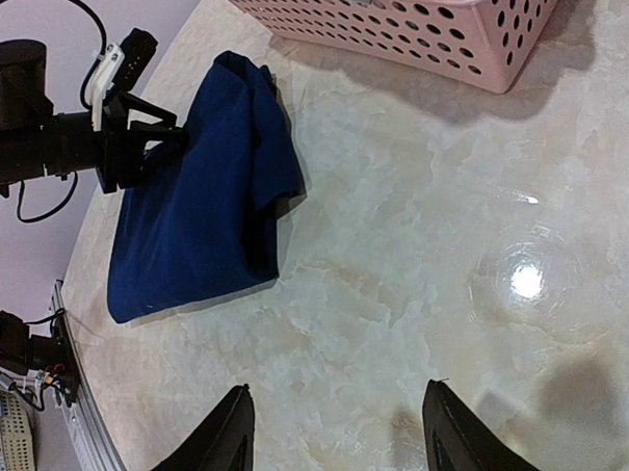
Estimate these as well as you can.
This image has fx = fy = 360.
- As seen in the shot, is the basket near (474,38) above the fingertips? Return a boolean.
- True.
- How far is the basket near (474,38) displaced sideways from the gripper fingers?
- Probably 6.7 cm right.
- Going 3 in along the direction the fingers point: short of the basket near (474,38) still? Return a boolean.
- true
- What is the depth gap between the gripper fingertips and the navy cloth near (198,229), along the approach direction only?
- Something like 15.4 cm.
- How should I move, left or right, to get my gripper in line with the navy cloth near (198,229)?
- Left, as far as I can tell.
